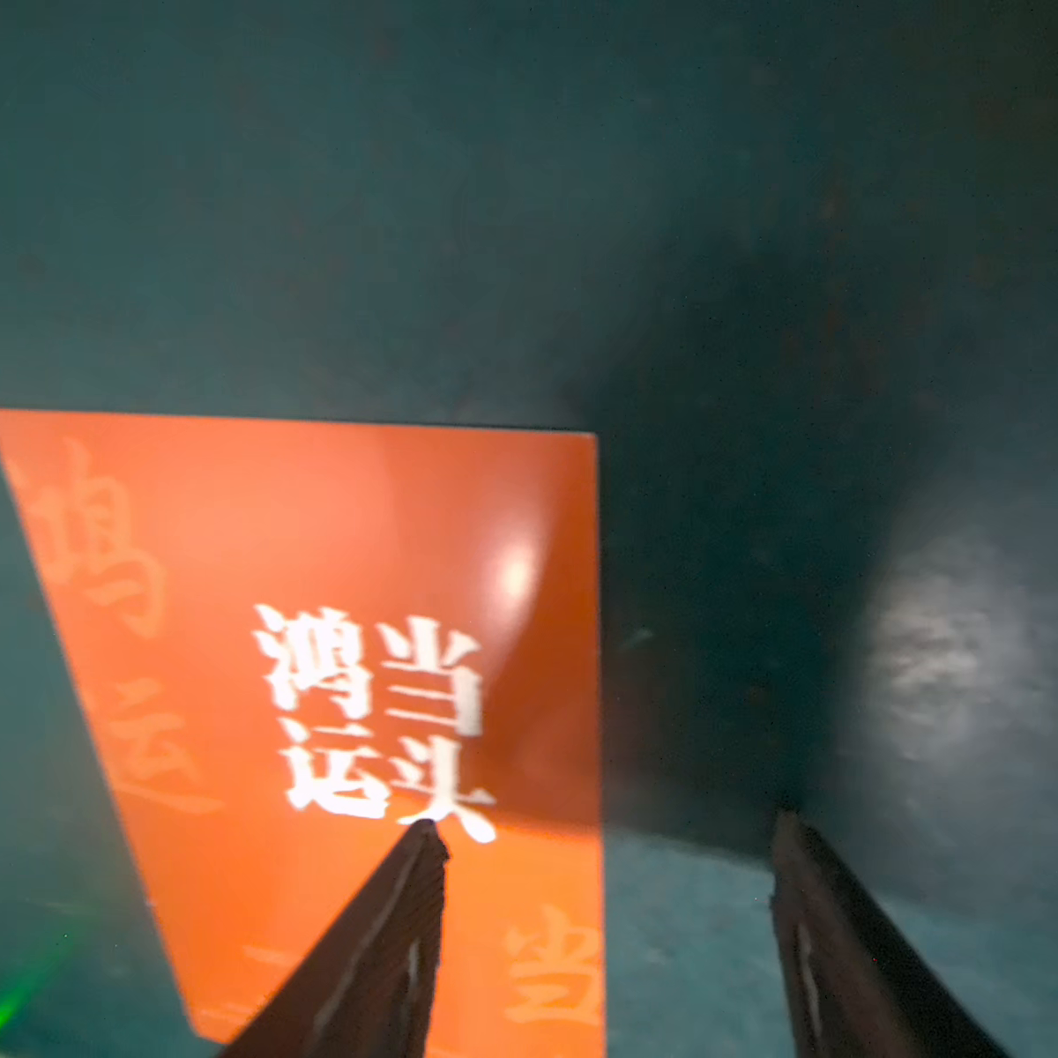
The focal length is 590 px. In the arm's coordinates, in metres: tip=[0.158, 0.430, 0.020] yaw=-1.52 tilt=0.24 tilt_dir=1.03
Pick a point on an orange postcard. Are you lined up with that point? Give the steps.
Orange postcard: pixel (325, 592)
Where the gripper would land: (601, 821)
Error right in the image ≈ -0.046 m
Error up in the image ≈ 0.036 m
Image right, in the arm's axes = (cos(yaw), sin(yaw)) = (cos(-1.52), sin(-1.52)) = (0.051, -0.999)
Image up, in the arm's axes = (-sin(yaw), cos(yaw)) = (0.999, 0.051)
Move = error right × image right + error up × image up = -0.046 × (0.051, -0.999) + 0.036 × (0.999, 0.051) = (0.034, 0.048) m
Goal = tip + move = (0.158, 0.430) + (0.034, 0.048) = (0.192, 0.478) m
Length of the move = √(0.034² + 0.048²) = 0.059 m
Lined up (within 0.02 m)? 0.059 ≥ 0.02, so no
